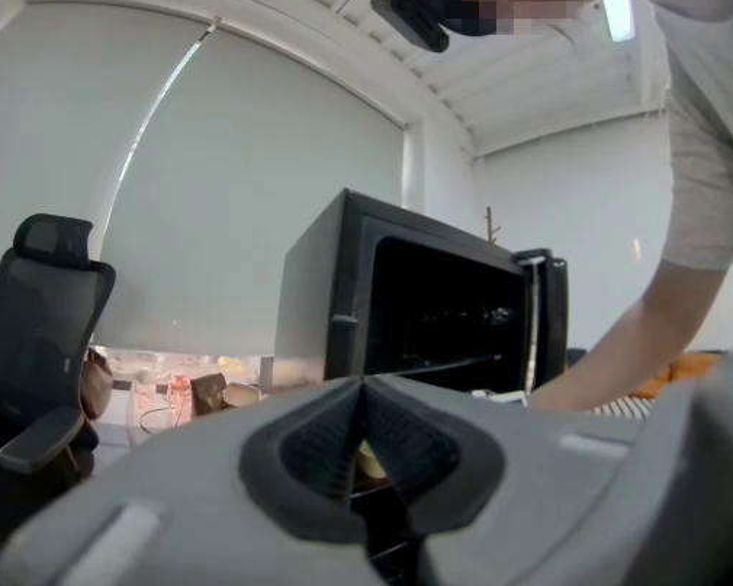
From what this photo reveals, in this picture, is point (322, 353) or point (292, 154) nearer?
point (322, 353)

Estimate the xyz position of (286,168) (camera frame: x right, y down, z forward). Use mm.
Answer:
(-432, -673, 1028)

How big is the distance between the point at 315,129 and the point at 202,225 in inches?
35.29

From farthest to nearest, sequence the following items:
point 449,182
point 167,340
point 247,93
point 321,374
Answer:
point 449,182, point 247,93, point 167,340, point 321,374

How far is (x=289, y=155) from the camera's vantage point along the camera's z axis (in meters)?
1.03

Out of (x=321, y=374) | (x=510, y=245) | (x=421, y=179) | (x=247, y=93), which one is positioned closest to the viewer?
(x=321, y=374)

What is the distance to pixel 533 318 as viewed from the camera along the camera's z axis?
34.9 centimetres

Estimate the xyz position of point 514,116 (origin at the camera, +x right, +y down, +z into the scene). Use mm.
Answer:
(1528, -1715, 1559)

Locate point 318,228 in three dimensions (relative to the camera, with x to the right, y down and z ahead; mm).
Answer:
(-51, -69, 224)

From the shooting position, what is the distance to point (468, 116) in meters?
1.70

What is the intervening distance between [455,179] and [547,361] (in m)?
1.99

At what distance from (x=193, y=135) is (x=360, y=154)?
3.433ft

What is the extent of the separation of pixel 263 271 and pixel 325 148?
85.9 centimetres

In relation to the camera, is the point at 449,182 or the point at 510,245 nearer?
the point at 449,182

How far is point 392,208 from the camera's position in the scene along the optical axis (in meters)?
0.20

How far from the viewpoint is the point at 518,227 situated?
1858mm

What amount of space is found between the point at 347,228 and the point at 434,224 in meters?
0.11

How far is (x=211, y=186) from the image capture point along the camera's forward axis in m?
0.79

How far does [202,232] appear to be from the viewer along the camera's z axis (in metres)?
0.80

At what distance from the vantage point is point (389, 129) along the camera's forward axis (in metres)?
1.54

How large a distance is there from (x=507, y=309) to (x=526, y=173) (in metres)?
2.32

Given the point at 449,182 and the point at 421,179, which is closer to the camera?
the point at 421,179

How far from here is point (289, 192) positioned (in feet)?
3.45
